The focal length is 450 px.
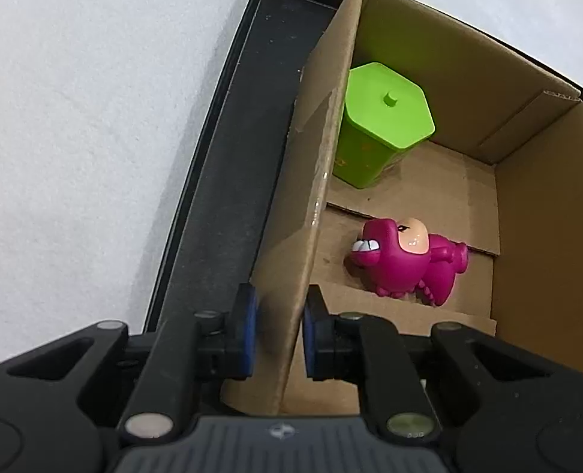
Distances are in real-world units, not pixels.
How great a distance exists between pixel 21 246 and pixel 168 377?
157 mm

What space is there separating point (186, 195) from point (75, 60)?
0.116 metres

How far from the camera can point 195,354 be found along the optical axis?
89 mm

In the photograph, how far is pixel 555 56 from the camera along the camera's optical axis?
367 millimetres

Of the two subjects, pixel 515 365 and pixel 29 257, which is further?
pixel 29 257

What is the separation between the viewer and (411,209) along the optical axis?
0.243 m

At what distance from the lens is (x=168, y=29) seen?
0.818ft

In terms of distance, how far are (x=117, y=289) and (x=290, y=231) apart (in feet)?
0.311

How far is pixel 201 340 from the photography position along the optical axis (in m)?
0.095

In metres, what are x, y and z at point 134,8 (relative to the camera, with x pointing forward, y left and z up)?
(0.248, 0.101, 0.145)

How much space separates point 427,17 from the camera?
0.184m

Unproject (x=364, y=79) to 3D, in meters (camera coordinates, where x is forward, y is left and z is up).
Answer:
(0.205, -0.036, 0.075)

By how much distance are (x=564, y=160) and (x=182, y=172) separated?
0.201m

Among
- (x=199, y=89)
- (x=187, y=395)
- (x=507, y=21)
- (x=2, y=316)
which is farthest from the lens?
(x=507, y=21)

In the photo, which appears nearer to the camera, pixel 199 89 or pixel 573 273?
pixel 573 273

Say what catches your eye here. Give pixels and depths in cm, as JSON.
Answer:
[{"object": "open cardboard box", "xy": [309, 220], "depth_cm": 13.7}, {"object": "green hexagonal container", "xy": [381, 124], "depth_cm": 19.8}, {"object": "white padded table", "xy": [15, 59], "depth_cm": 21.4}, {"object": "magenta dinosaur toy", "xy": [405, 262], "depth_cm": 20.5}, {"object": "black tray", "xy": [219, 160], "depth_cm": 22.9}]

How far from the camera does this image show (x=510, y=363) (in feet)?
0.266

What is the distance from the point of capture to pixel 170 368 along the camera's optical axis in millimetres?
77
